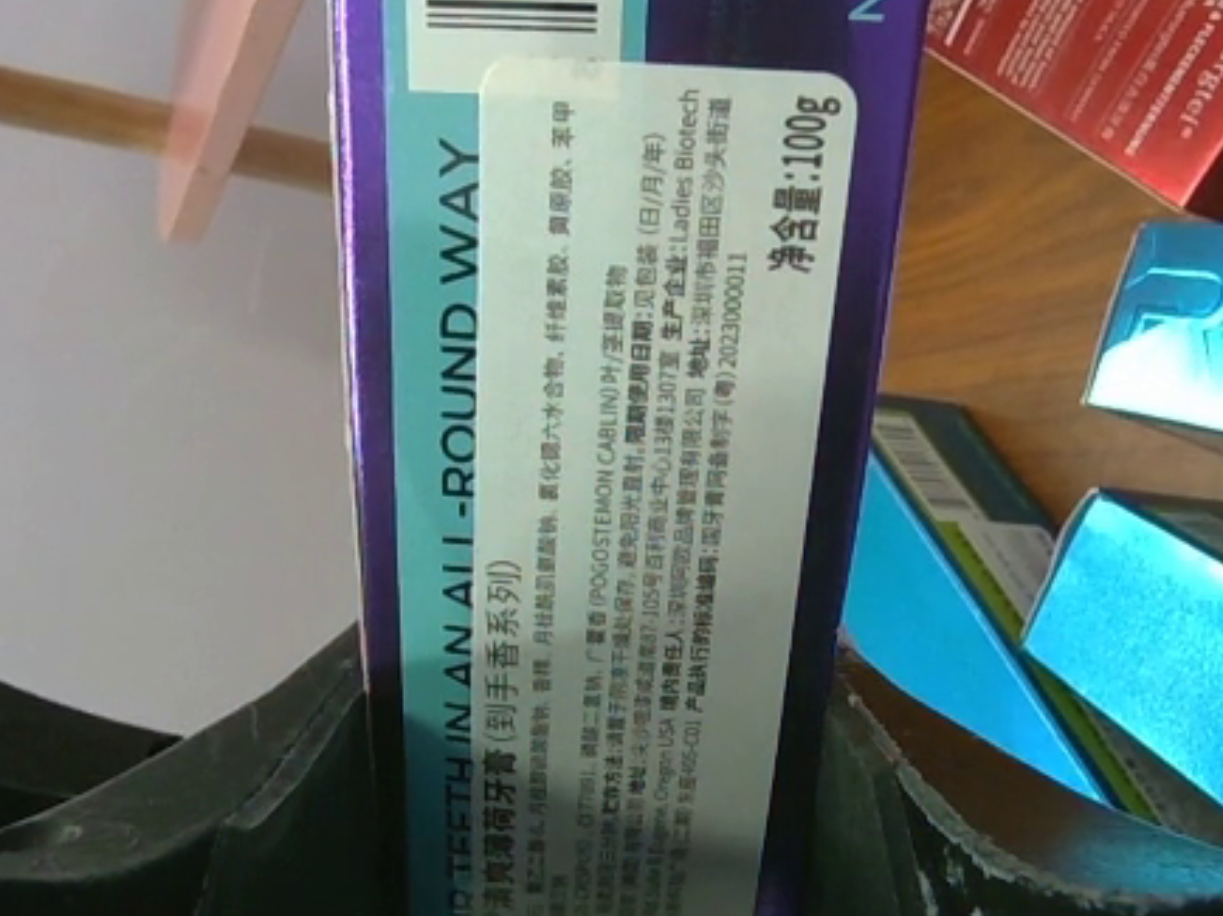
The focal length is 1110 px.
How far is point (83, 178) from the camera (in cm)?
70.8
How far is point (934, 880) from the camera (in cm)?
6.4
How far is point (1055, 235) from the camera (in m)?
0.306
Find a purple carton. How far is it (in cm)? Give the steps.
Pixel: (618, 252)
Endpoints: (356, 473), (860, 473)
Size in the image = 860 − 356 = 504 px
Physical size ≈ 4.5 cm
Depth = focal length × physical size / size in the image = 1110 × 4.5 / 504 = 9.9 cm
